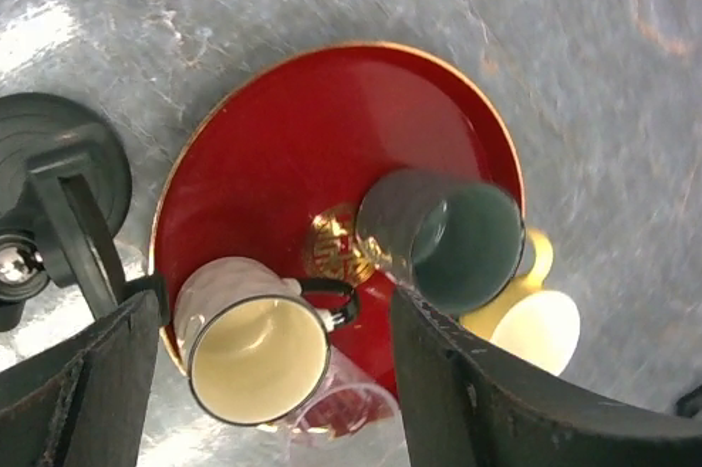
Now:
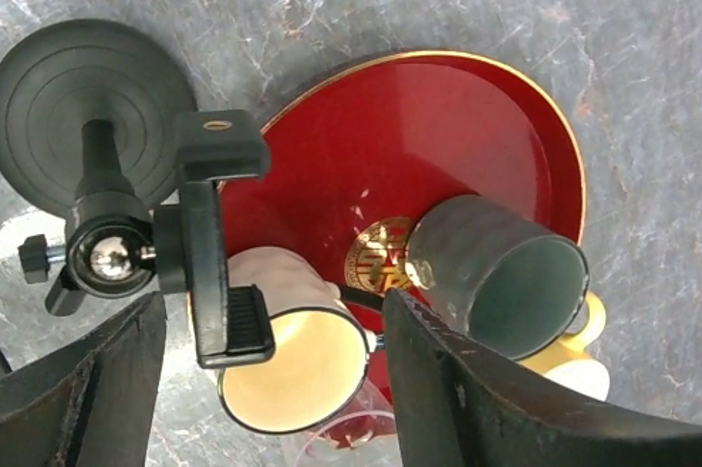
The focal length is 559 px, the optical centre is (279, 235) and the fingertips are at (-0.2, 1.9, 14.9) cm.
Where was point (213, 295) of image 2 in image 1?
[88, 273]
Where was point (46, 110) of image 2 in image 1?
out of view
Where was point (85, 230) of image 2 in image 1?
out of view
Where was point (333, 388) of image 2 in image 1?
[304, 373]
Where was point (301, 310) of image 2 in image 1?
[246, 301]
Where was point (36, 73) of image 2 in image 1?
out of view
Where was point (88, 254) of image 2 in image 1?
out of view
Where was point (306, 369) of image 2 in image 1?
[278, 361]
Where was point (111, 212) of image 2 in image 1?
[6, 230]
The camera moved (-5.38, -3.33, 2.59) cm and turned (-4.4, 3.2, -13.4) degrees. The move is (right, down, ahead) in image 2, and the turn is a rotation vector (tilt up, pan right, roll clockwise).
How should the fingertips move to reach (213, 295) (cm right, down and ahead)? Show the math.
In image 1: (88, 273)
Lens distortion: small
With the camera's turn undone = (88, 273) rotated by (4.4, -3.2, 13.4) degrees = (54, 181)
Parallax in x = 54 - 213 = -159 px
Pixels from centre = 54 - 279 = -225 px
Depth = (focal length * move right - pixels from centre * move ahead) / parallax = (559 * (-5.38) - (-225) * 2.59) / (-159) = (-3007.42 - (-582.75)) / (-159) = -2424.67 / (-159) = 15.2 cm
Right of the camera = (x - centre x) * depth / focal length = (213 - 279) * 15.2 / 559 = -1.8 cm
Down from the camera = (y - centre y) * depth / focal length = (295 - 235) * 15.2 / 559 = 1.6 cm
From the fingertips = (right, down, depth) - fingertips = (-1.8, 1.6, 15.2) - (-0.2, 1.9, 14.9) = (-1.6, -0.3, 0.3) cm
Would closing now pinch that exact spot? yes
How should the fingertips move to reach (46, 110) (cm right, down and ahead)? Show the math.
In image 1: out of view, so can't triangulate
Depth ≈ 28.9 cm
Right of the camera ≈ -12.2 cm
Down from the camera ≈ -6.6 cm
From the fingertips = (right, down, depth) - fingertips = (-12.2, -6.6, 28.9) - (-0.2, 1.9, 14.9) = (-12.0, -8.5, 14.0) cm
Would closing now pinch that exact spot? no
